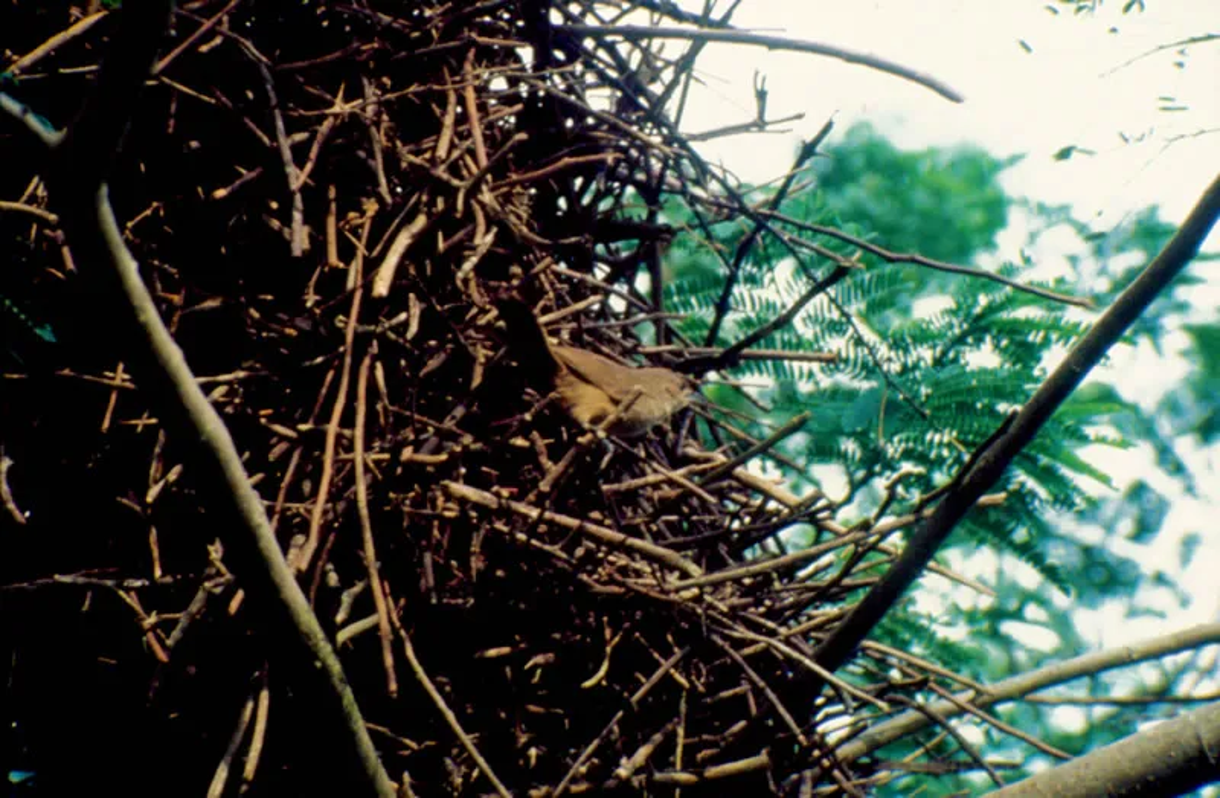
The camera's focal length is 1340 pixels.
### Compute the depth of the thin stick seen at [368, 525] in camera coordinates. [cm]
81.9 cm

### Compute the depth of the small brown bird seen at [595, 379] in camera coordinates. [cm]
98.0 cm

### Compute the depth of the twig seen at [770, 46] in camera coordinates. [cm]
94.6 cm

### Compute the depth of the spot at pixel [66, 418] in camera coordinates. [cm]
88.4 cm

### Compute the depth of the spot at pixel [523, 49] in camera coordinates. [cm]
113.3 cm

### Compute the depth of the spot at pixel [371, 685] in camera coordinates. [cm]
86.0 cm

